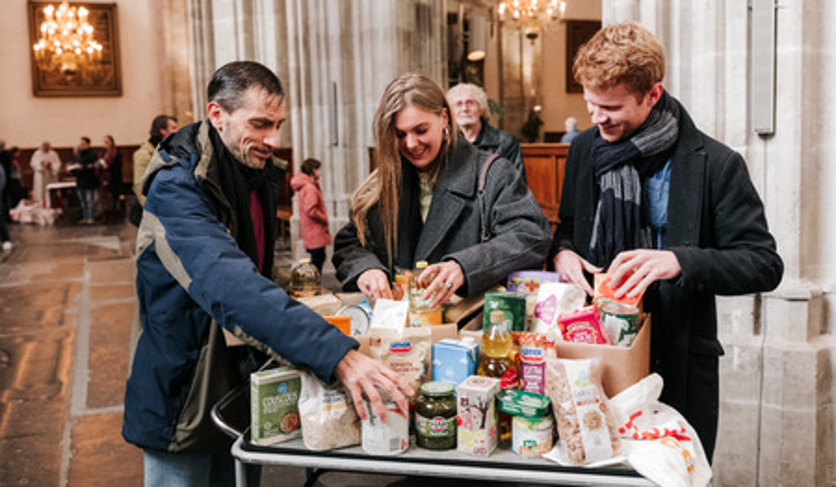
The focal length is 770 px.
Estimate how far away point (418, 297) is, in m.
2.13
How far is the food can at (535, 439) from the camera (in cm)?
171.3
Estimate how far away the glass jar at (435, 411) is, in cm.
176.0
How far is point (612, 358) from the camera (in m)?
1.80
